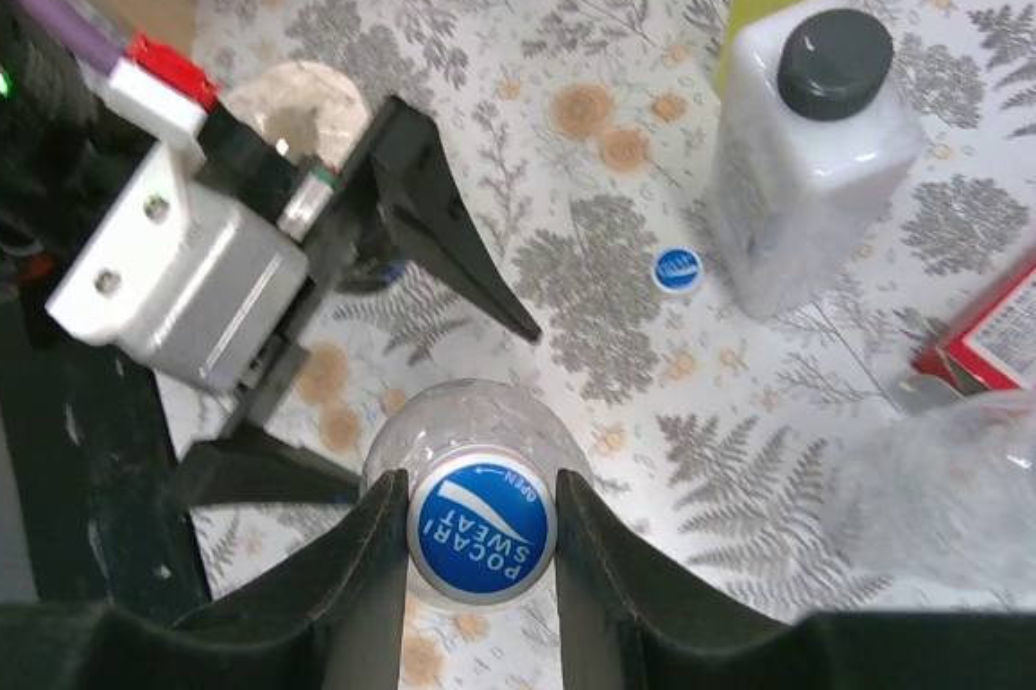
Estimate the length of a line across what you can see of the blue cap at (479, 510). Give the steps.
True size ≈ 2.8 cm
Edge pixels: (474, 452), (489, 602)
Apparent size = √((489 − 474)² + (602 − 452)²) = 151 px
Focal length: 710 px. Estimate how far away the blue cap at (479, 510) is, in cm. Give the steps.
Distance from the camera = focal length × true size / apparent size = 710 × 2.8 / 151 = 13.2 cm
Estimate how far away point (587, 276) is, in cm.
42.7
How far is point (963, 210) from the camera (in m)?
0.386
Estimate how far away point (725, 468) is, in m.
0.388
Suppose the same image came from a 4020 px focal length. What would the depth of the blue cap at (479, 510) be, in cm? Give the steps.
Distance from the camera = focal length × true size / apparent size = 4020 × 2.8 / 151 = 74.5 cm
